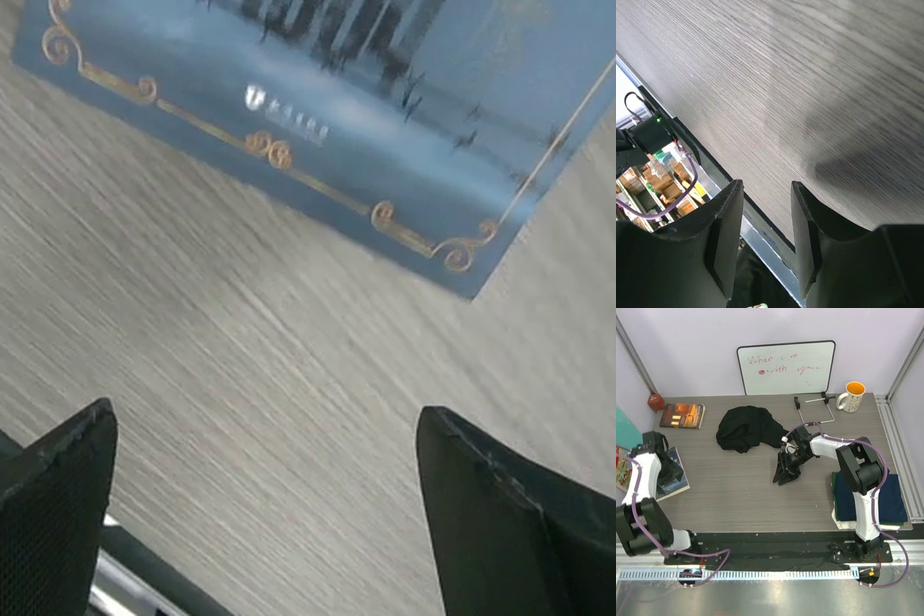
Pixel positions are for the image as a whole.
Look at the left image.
> Do I correct left or right to get aligned with the blue book at 374,68?
right
> How deep is the blue book at 374,68 relative to the fingertips, in the gripper's pointing direction in metres?
0.081 m
